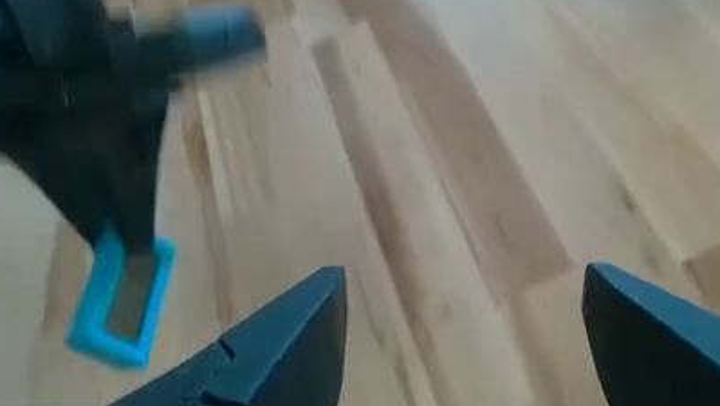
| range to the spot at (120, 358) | 11.1 in |
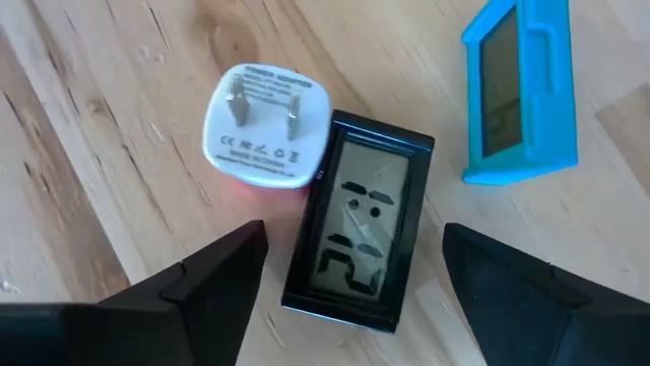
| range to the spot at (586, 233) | 4.3 in |
